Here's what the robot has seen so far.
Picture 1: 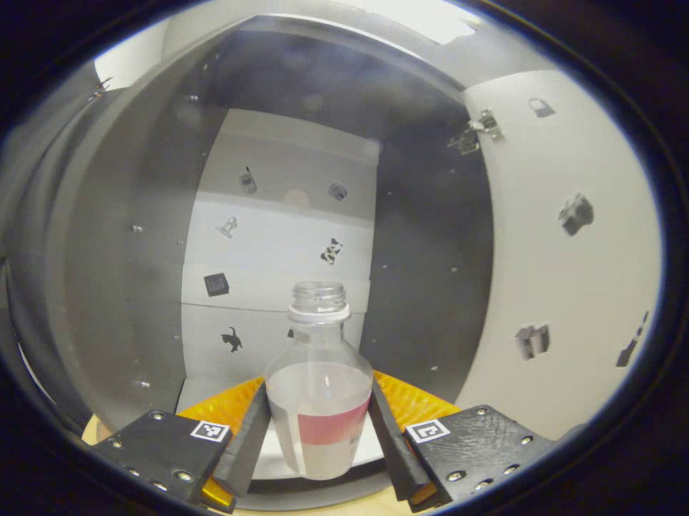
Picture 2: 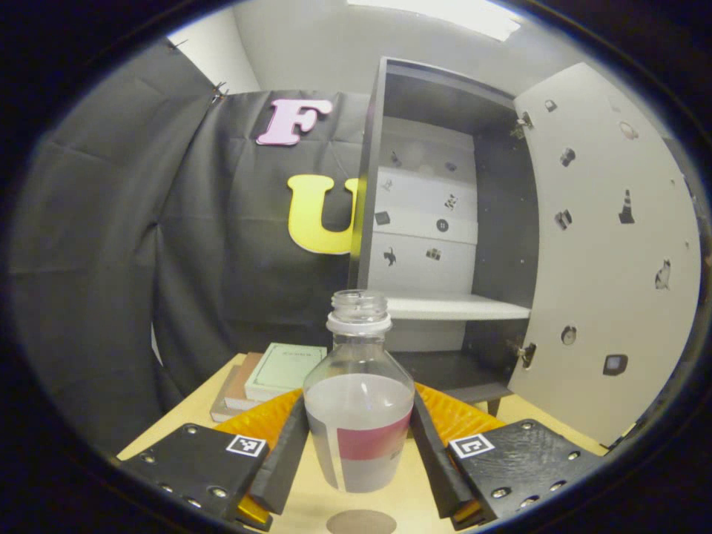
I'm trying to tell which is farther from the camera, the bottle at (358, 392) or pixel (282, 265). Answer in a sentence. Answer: Of the bottle at (358, 392) and pixel (282, 265), the one with the larger depth is pixel (282, 265).
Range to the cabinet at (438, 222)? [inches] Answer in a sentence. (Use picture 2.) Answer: The z-distance from the camera to the cabinet at (438, 222) is 25.9 inches.
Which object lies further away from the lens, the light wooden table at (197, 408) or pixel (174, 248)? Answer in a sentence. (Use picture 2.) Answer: Of the two, the light wooden table at (197, 408) and pixel (174, 248), the farther is pixel (174, 248).
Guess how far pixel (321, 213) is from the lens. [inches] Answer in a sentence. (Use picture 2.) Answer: From the lens, pixel (321, 213) is about 31.6 inches away.
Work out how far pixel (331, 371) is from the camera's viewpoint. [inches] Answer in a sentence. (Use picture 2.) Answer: Along the camera's viewing axis, pixel (331, 371) is 4.2 inches out.
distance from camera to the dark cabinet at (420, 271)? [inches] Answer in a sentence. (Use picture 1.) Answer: The dark cabinet at (420, 271) has a depth from the camera of 14.1 inches.
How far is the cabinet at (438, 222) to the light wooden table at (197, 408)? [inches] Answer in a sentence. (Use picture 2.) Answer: The straight-line distance between the cabinet at (438, 222) and the light wooden table at (197, 408) is 34.0 inches.
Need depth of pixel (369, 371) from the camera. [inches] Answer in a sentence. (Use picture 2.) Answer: Along the camera's viewing axis, pixel (369, 371) is 4.1 inches out.
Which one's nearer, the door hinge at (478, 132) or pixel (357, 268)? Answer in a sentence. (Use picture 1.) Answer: Between pixel (357, 268) and the door hinge at (478, 132), the nearer to the camera turns out to be the door hinge at (478, 132).
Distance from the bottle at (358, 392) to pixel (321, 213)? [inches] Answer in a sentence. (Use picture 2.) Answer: The distance separating pixel (321, 213) and the bottle at (358, 392) is roughly 30.2 inches.
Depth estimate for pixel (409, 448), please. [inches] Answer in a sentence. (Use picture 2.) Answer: Pixel (409, 448) sits 14.3 inches from the camera.
